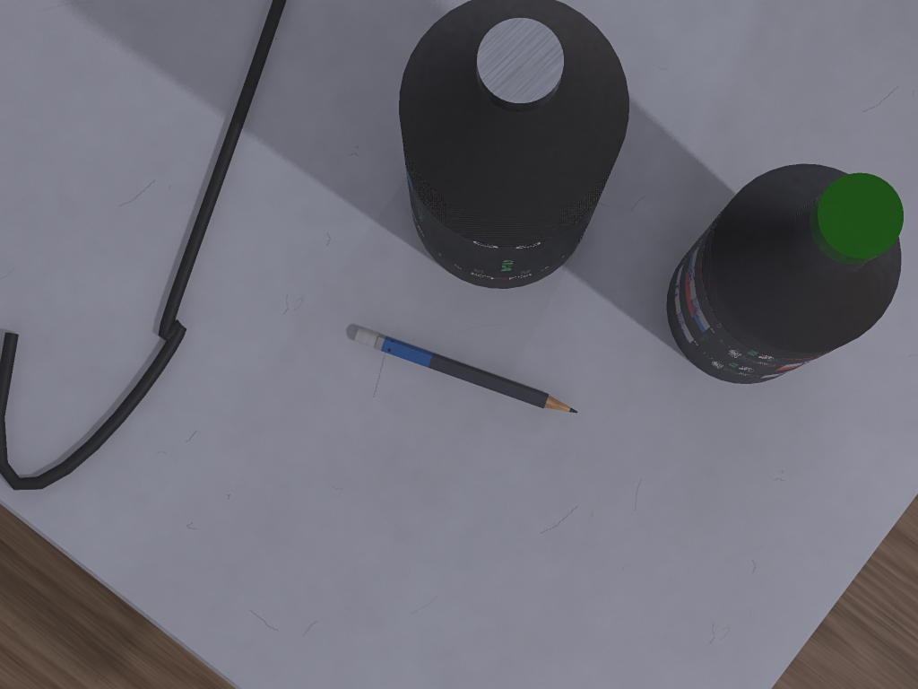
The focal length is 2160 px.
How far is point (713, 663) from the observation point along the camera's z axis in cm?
103.5

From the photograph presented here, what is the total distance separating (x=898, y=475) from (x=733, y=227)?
0.797 ft

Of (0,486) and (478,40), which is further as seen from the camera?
(0,486)

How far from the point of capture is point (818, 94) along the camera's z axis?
1059mm

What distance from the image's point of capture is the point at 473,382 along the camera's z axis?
1.04m

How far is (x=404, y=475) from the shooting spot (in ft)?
3.42

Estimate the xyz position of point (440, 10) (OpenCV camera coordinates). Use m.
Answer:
(-0.009, -0.164, 1.062)

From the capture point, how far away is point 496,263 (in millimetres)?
951

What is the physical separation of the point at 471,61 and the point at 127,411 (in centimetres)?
33.9

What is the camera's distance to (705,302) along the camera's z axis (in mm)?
906

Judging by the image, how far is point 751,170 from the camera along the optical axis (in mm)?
1056

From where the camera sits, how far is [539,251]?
3.046ft

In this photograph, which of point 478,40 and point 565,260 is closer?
point 478,40

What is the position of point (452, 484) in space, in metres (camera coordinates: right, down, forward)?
(-0.003, 0.067, 1.042)

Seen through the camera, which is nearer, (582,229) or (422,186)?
(422,186)

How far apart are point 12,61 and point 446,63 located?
1.130ft

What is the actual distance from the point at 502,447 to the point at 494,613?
8.0 cm
